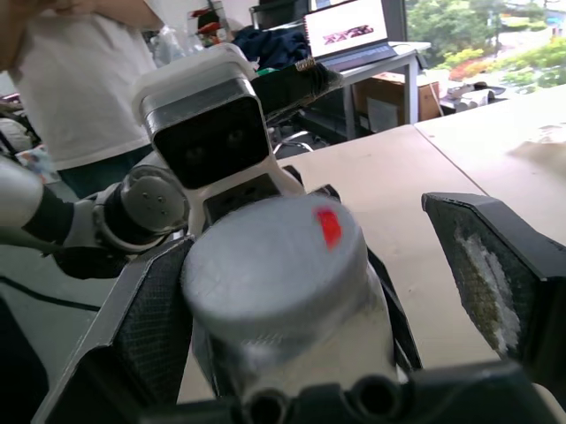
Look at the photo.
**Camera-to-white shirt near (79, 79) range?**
Approx. 35.2 in

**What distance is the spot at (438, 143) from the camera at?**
Approx. 22.5 in

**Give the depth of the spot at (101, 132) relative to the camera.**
Approx. 36.9 in

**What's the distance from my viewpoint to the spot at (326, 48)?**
Approx. 49.5 in

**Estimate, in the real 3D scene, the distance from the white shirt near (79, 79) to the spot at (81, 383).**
Approx. 40.8 in

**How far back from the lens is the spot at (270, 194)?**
Approx. 6.0 in

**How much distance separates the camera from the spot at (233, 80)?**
Approx. 4.7 in

